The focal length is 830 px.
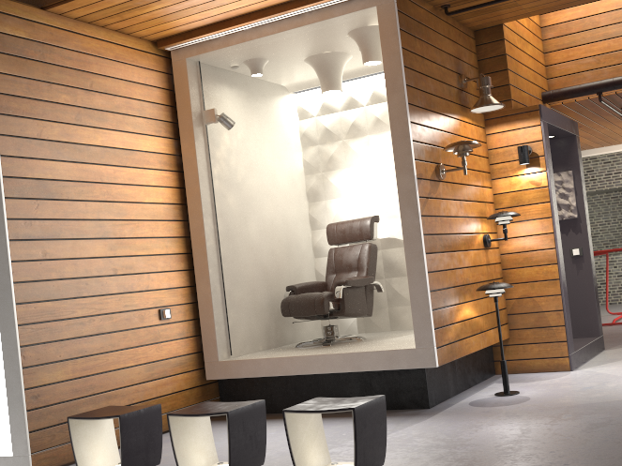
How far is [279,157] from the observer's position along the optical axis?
25.7ft

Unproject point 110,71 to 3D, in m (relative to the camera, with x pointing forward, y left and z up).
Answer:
(6.31, 1.48, 1.19)

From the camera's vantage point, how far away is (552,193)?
23.1 feet

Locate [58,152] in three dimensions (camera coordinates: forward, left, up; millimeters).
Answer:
(5784, 1705, 545)

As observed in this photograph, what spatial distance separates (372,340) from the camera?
688 cm

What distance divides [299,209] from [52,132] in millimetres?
2847

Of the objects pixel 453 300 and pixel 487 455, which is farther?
pixel 453 300

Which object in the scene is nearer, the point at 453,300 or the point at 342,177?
the point at 453,300

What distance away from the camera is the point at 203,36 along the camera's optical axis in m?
6.55

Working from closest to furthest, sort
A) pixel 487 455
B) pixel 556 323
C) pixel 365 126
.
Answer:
pixel 487 455
pixel 556 323
pixel 365 126

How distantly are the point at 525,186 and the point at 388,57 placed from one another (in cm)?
199

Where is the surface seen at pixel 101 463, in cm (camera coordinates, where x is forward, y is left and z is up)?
(508, 126, -139)

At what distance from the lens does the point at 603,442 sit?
14.0 feet

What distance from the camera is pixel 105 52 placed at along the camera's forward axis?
6.30 m

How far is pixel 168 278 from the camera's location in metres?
6.57

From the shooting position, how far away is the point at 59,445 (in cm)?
549

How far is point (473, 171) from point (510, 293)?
45.8 inches

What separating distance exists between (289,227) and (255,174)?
2.18ft

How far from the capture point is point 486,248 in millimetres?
6940

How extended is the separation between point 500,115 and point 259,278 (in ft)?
8.40

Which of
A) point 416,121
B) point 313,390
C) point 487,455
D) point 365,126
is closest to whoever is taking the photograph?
point 487,455

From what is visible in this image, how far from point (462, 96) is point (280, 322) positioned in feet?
8.40

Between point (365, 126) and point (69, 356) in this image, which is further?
point (365, 126)
